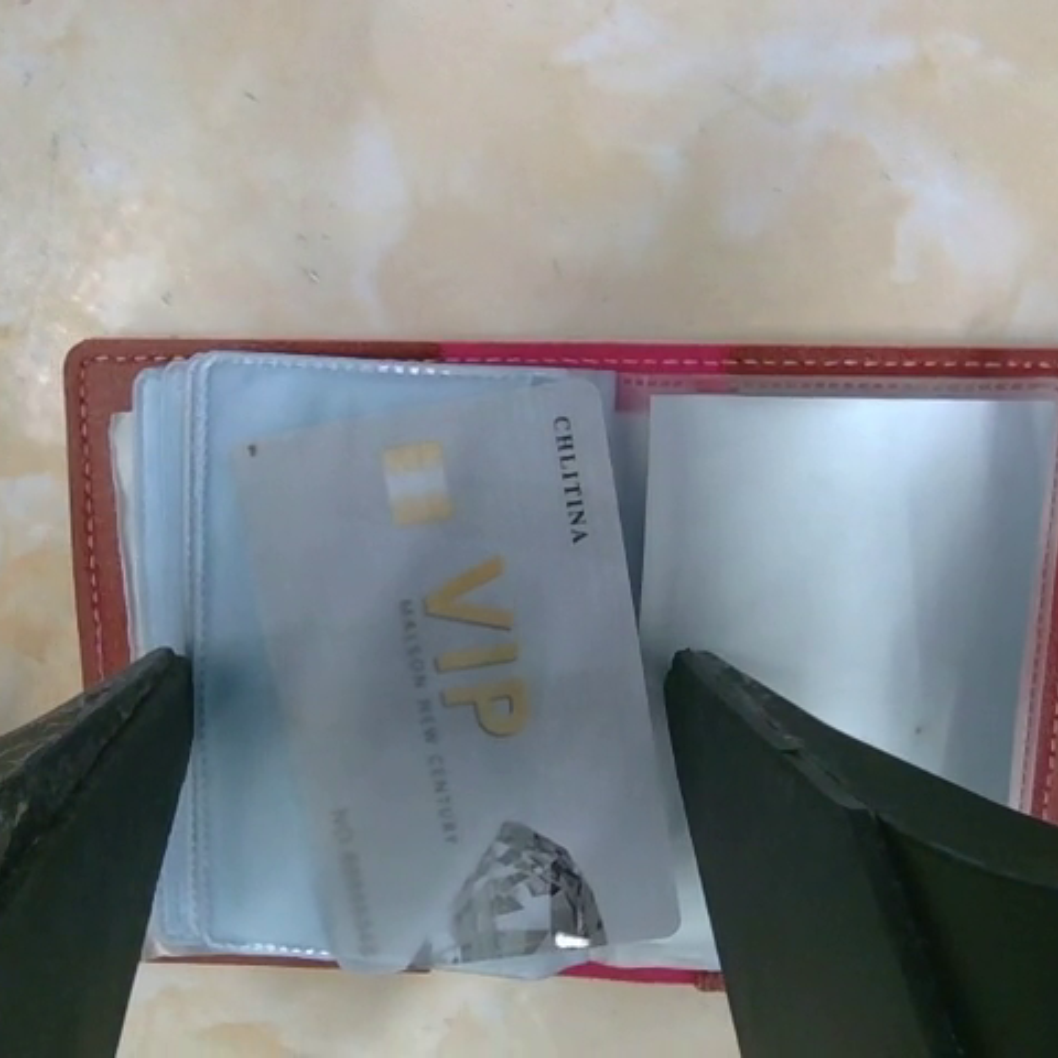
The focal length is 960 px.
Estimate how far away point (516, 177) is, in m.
0.146
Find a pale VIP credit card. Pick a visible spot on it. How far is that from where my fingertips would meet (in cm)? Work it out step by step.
Where the fingertips would meet: at (435, 667), depth ≈ 14.9 cm
Pale VIP credit card: at (430, 516), depth ≈ 13.6 cm
Forward = object depth - fingertip depth = 13.6 - 14.9 = -1.3 cm
Right of the fingertips ≈ 0.0 cm
Down from the fingertips ≈ -2.3 cm
Straight-line distance = √(forward² + right² + down²) = √((-1.3)² + 0.0² + (-2.3)²) = 2.6 cm
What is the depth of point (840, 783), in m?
0.092
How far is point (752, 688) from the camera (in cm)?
12.4
